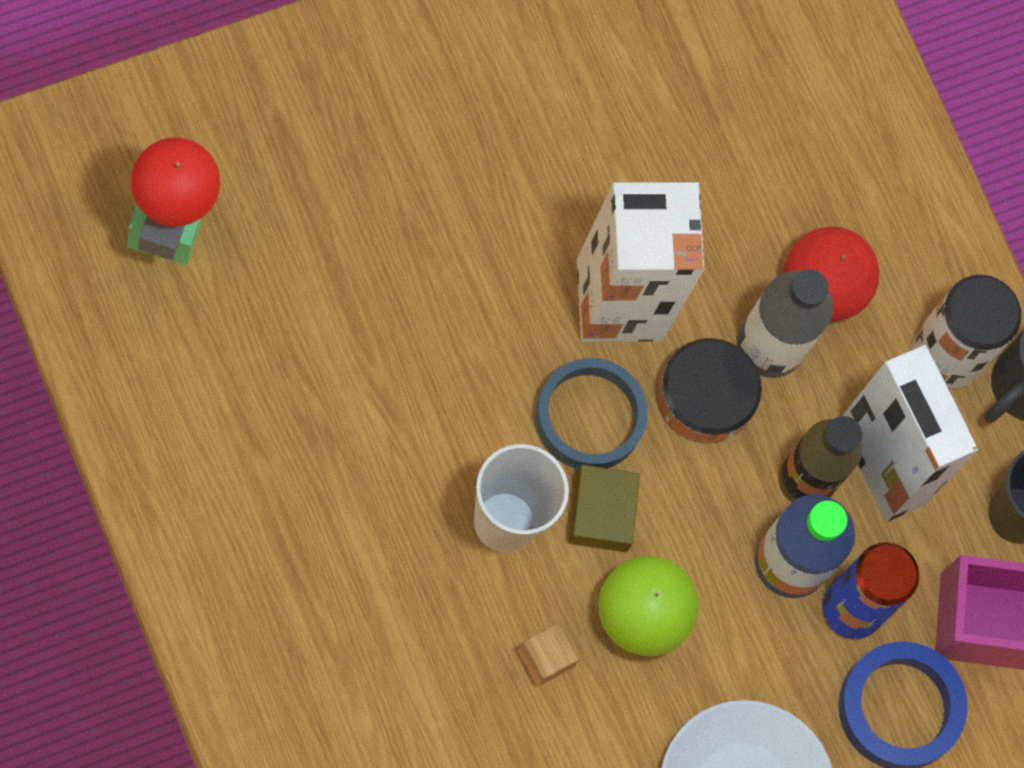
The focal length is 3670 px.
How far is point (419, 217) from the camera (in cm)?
313.3
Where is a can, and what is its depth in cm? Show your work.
Pixel: (871, 590)
Edges: (848, 568), (893, 613)
Apparent size = sqrt((893 - 848)^2 + (613 - 568)^2) = 64 px
Actual size ≈ 5.1 cm
Distance from the camera = focal length * actual size / apparent size = 3670 * 5.1 / 64 = 292.5 cm
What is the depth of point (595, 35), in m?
3.20
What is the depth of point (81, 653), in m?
3.71
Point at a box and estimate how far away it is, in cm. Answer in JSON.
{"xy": [640, 261], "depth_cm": 293.5}
